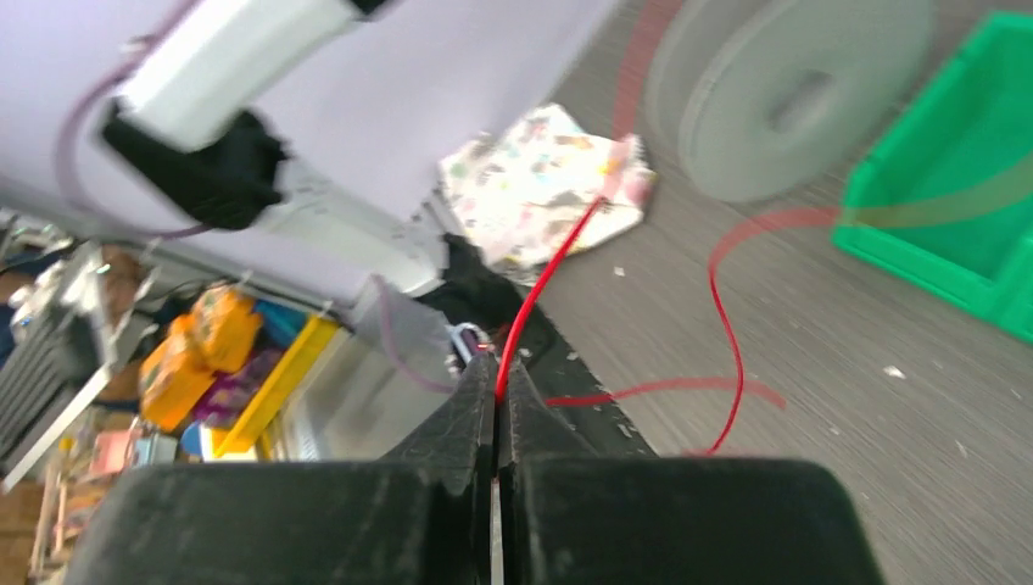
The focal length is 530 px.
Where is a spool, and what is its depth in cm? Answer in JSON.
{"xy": [783, 73], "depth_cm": 38.5}
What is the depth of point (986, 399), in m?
0.365
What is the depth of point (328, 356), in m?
0.969
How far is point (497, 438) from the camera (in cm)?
8.8
